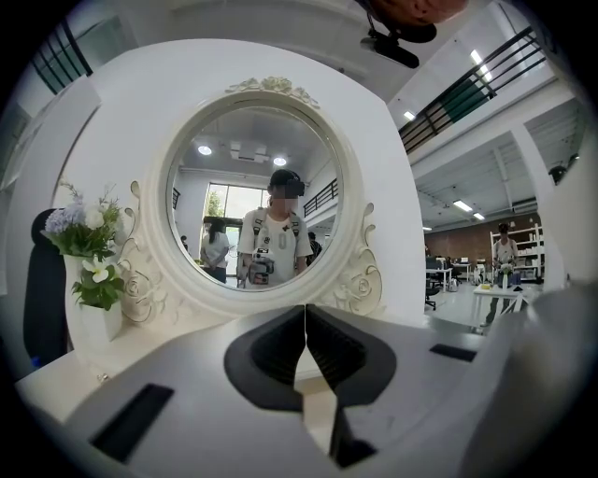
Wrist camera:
What depth does the camera see the spot at pixel 401,250 at?
=> 17.2 in
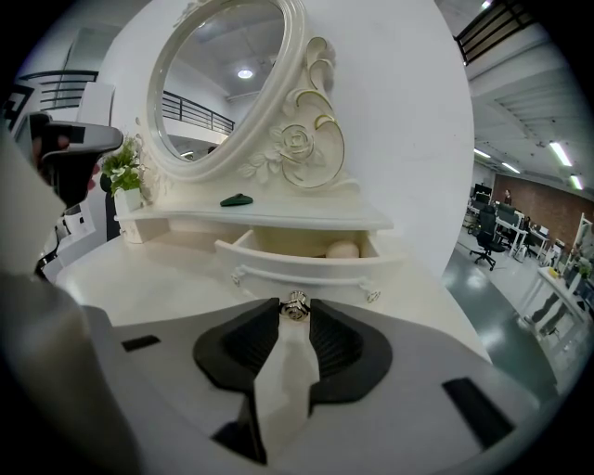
What depth does the camera see the spot at pixel 254,342 at?
=> 2.8 in
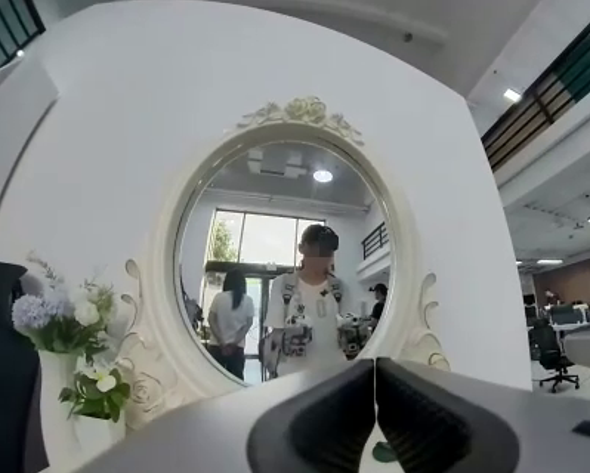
What depth does the camera see the spot at pixel 348,308 at?
=> 16.8 in
